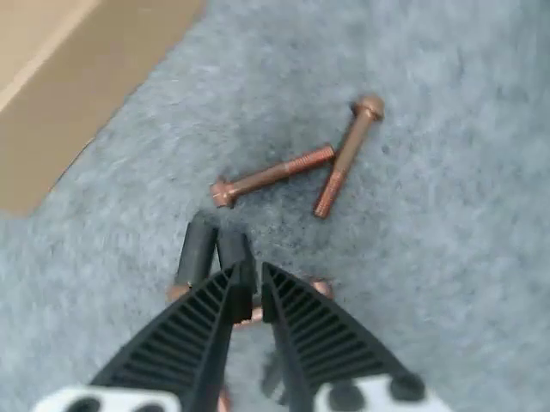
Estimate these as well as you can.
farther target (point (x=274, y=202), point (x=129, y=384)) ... Point (x=274, y=202)
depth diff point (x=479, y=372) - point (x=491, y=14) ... -33 millimeters
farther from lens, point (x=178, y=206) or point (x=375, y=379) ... Point (x=178, y=206)
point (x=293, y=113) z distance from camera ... 240 millimeters
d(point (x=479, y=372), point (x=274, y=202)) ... 142 millimeters
